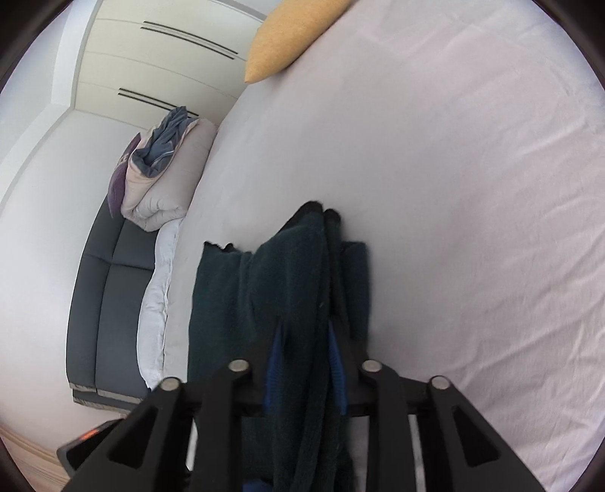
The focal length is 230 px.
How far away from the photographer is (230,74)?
5.264 feet

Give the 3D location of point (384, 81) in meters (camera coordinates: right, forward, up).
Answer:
(0.079, 0.173, 0.179)

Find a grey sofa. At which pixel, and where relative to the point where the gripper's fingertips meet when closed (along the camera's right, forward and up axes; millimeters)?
(110, 310), offset (-1274, 957, -286)

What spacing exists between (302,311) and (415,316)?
0.203 ft

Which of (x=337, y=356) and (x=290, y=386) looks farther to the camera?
(x=290, y=386)

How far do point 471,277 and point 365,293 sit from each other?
0.205 feet

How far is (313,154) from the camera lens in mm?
241

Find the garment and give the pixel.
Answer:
(287,280)

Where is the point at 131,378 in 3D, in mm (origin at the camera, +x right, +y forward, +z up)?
(-1096, 1008, -740)

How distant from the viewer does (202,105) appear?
72.04 inches

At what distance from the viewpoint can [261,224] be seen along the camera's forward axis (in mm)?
300

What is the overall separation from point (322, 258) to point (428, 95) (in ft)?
0.511

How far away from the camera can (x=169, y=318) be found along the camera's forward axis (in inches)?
32.92

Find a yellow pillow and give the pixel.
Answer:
(287,34)

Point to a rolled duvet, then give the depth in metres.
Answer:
(166,177), 1.007 metres

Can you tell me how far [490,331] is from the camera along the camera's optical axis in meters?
0.079

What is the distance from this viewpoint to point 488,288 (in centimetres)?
8.5

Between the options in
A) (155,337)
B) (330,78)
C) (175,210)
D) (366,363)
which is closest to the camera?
(366,363)

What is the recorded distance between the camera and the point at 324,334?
119mm

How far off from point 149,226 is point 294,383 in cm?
164.4

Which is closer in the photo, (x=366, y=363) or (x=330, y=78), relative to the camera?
(x=366, y=363)
